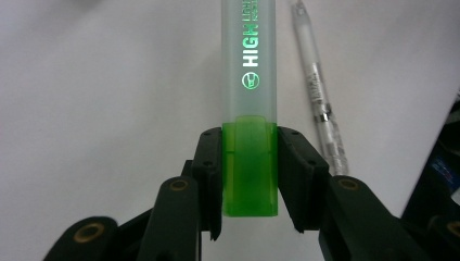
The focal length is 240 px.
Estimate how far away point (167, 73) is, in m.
0.155
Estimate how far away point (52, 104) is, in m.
0.137
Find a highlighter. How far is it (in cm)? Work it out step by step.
Position in the image: (250, 109)
Endpoints: (225, 108), (276, 108)
Span in pixels = 276 - 225 = 51 px
Real span ≈ 1.9 cm
Depth = focal length × real span / span in pixels = 240 × 1.9 / 51 = 8.9 cm
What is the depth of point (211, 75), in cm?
16.2
